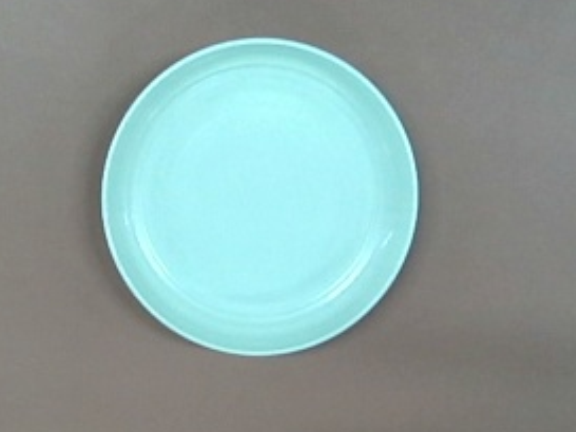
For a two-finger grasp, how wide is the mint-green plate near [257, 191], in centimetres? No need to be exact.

About 20 centimetres.

